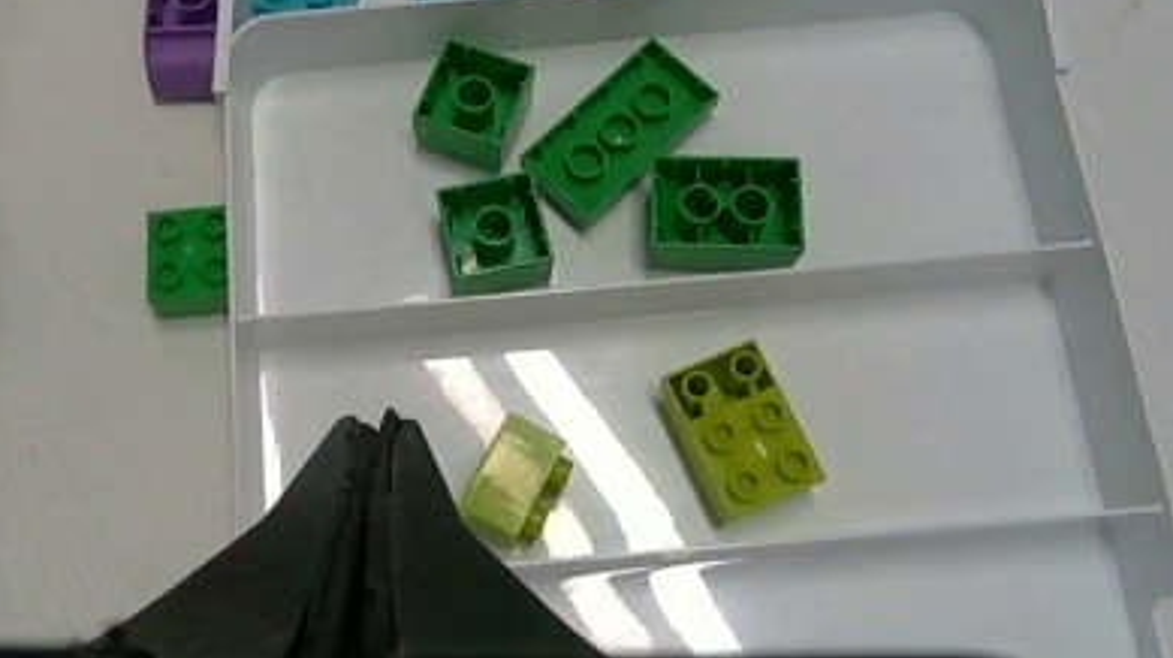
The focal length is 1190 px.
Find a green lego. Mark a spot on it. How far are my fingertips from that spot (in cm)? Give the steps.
Where the fingertips would meet: pixel (379, 448), depth ≈ 14.9 cm
Green lego: pixel (598, 149), depth ≈ 39.2 cm
Ahead = object depth − fingertip depth = 39.2 − 14.9 = 24.3 cm
Right of the fingertips ≈ 6.2 cm
Down from the fingertips ≈ -7.2 cm
Total distance = √(ahead² + right² + down²) = √(24.3² + 6.2² + (-7.2)²) = 26.1 cm
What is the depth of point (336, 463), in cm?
13.2
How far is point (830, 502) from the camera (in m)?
0.36
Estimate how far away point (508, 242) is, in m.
0.37
